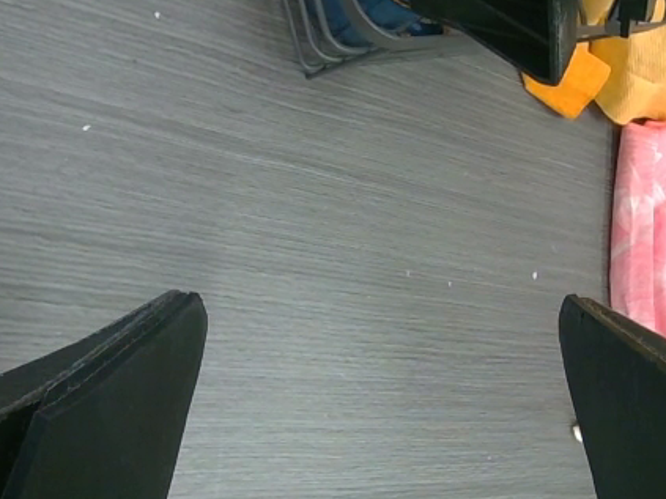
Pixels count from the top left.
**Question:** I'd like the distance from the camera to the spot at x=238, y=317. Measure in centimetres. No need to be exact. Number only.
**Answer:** 35

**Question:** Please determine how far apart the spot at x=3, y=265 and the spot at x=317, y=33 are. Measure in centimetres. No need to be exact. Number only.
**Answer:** 20

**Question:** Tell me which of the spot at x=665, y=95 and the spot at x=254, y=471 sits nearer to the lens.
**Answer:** spot at x=254, y=471

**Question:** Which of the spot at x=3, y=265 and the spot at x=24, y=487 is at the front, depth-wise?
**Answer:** spot at x=24, y=487

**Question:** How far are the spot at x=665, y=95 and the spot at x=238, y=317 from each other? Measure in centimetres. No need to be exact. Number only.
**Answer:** 38

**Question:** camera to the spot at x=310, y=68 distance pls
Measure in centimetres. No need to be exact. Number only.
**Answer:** 35

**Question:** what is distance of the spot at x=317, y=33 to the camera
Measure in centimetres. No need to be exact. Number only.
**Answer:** 35

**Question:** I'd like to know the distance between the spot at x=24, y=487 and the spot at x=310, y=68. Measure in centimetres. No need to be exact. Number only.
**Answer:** 30

